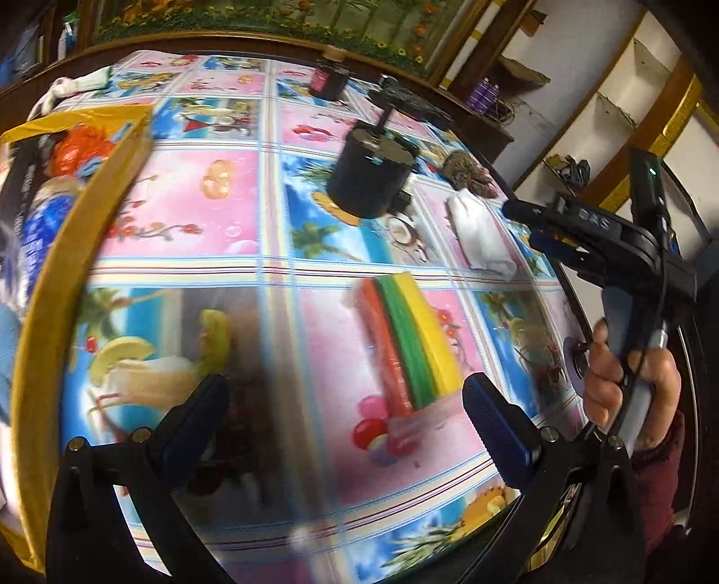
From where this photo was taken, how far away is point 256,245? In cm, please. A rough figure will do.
about 16 centimeters

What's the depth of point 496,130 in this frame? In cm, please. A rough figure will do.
about 120 centimeters

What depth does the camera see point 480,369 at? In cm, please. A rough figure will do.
about 18 centimeters

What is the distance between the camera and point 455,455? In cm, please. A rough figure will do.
about 14 centimeters

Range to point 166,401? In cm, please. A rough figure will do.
about 10 centimeters

